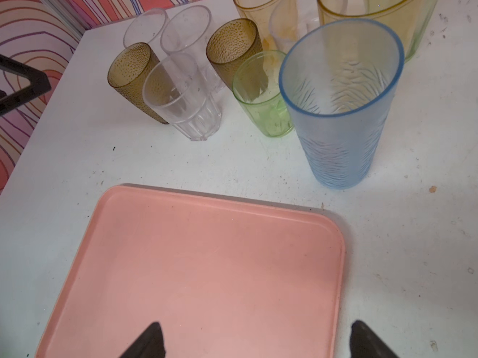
Moving straight along its axis, the tool tip reaches the level of the amber tumbler near <233, 43> after 14 inches.
Distance from the claw tips to the salmon-pink tray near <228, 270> is estimated at 8 inches.
Aiming the tool tip at the amber tumbler near <233, 43> without moving forward requires 1 inch to the left and 5 inches up.
